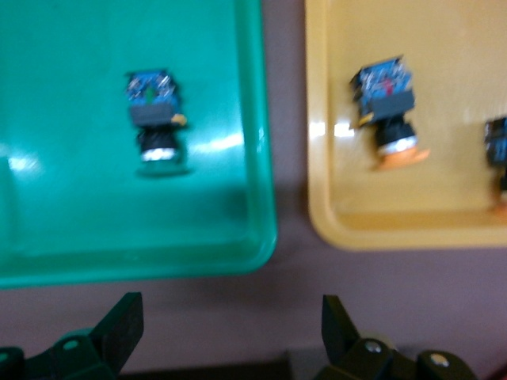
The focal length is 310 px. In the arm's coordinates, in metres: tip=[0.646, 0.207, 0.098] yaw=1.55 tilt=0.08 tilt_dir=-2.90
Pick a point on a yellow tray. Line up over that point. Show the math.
Yellow tray: pixel (433, 203)
Where the gripper would land: (242, 262)
Offset right in the picture ≈ 0.162 m
Offset up in the picture ≈ 0.043 m
Picture right, in the arm's axes = (cos(yaw), sin(yaw)) = (cos(1.55), sin(1.55)) = (0.021, 1.000)
Picture up, in the arm's axes = (-sin(yaw), cos(yaw)) = (-1.000, 0.021)
Move = offset right × picture right + offset up × picture up = 0.162 × (0.021, 1.000) + 0.043 × (-1.000, 0.021) = (-0.040, 0.163) m
Goal = tip + move = (0.646, 0.207) + (-0.040, 0.163) = (0.606, 0.370) m
Length of the move = √((-0.040)² + 0.163²) = 0.168 m
Lined up before moving (within 0.02 m)? 0.168 ≥ 0.02, so no
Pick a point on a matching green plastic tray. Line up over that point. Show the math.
Matching green plastic tray: pixel (83, 219)
Where the gripper would land: (242, 262)
Offset right in the picture ≈ -0.138 m
Offset up in the picture ≈ 0.032 m
Picture right, in the arm's axes = (cos(yaw), sin(yaw)) = (cos(1.55), sin(1.55)) = (0.021, 1.000)
Picture up, in the arm's axes = (-sin(yaw), cos(yaw)) = (-1.000, 0.021)
Move = offset right × picture right + offset up × picture up = -0.138 × (0.021, 1.000) + 0.032 × (-1.000, 0.021) = (-0.035, -0.137) m
Goal = tip + move = (0.646, 0.207) + (-0.035, -0.137) = (0.611, 0.070) m
Length of the move = √((-0.035)² + (-0.137)²) = 0.141 m
Lined up before moving (within 0.02 m)? 0.141 ≥ 0.02, so no
